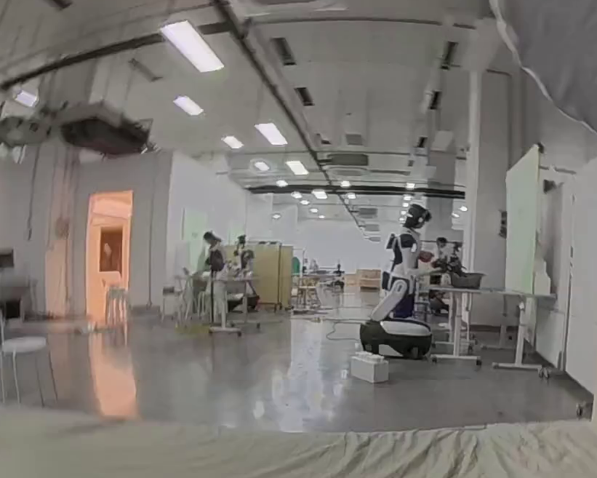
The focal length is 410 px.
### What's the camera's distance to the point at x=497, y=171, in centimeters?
551.5 cm

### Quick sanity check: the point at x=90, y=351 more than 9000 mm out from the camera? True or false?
False

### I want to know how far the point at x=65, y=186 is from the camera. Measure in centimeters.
732.3 cm

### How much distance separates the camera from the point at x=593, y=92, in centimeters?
90.3 cm

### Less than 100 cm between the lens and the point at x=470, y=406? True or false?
False

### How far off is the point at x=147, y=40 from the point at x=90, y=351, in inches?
150.0 in

